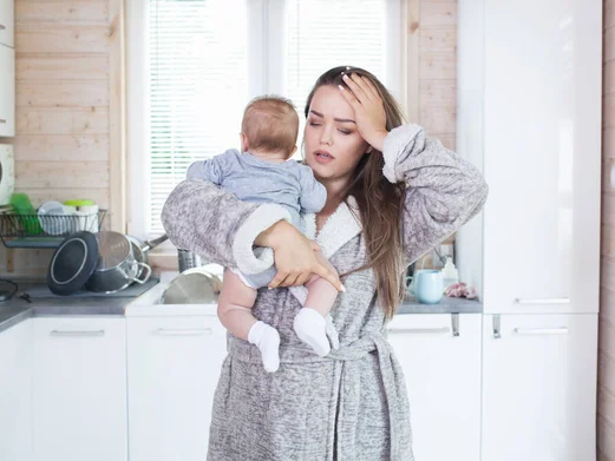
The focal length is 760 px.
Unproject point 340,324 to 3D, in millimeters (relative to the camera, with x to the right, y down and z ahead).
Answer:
(63, 181, 1446)

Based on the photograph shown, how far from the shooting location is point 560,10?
272 cm

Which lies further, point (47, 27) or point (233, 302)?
point (47, 27)

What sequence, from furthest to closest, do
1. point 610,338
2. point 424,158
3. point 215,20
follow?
1. point 215,20
2. point 610,338
3. point 424,158

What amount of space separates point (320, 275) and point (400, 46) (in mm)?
2111

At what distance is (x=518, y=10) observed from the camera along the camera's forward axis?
272 cm

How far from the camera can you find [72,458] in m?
2.69

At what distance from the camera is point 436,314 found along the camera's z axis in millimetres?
2731

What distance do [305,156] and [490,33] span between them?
1.46 metres

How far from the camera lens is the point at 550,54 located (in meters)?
2.72

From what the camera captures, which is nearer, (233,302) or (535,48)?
(233,302)

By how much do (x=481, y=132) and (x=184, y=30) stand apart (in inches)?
53.0

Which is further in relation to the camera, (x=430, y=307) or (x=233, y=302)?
(x=430, y=307)

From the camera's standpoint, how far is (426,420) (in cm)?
274

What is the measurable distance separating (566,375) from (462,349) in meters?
0.39

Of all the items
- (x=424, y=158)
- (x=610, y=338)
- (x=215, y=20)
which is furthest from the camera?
(x=215, y=20)

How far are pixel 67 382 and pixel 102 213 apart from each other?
0.80m

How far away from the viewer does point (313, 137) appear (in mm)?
1490

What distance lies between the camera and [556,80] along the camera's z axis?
272cm

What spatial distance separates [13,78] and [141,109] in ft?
1.73

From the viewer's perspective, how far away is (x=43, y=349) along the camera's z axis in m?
2.66

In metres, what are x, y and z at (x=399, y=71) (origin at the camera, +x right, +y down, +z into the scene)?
(0.39, -0.68, 3.24)

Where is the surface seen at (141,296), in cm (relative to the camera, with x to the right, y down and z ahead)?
(-63, 25, 284)
